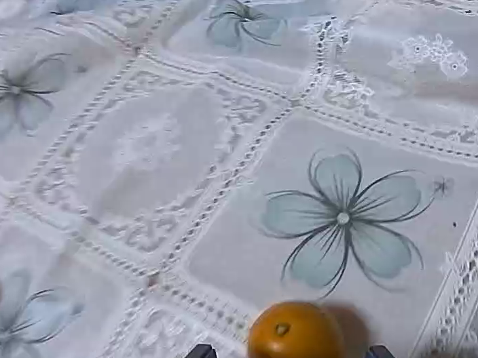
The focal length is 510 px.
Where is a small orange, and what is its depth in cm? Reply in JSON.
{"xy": [295, 343], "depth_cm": 17.6}
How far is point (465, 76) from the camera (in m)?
0.247
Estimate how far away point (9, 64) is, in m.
0.303
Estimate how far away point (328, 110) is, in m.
0.277
